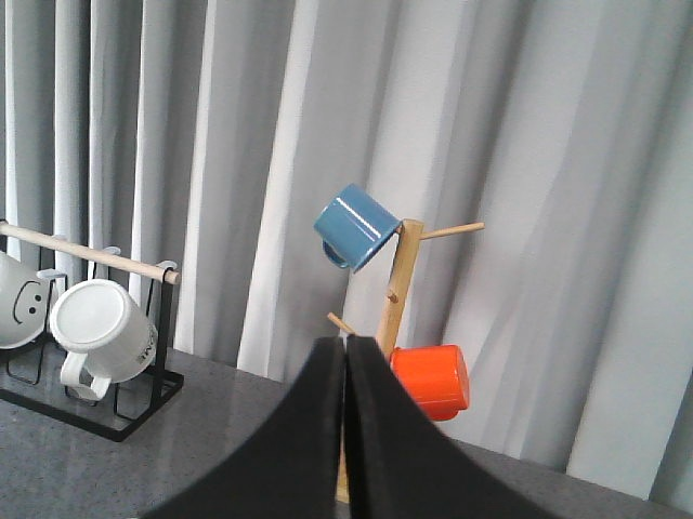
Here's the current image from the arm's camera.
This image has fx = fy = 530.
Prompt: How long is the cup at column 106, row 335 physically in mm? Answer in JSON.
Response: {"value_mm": 116}

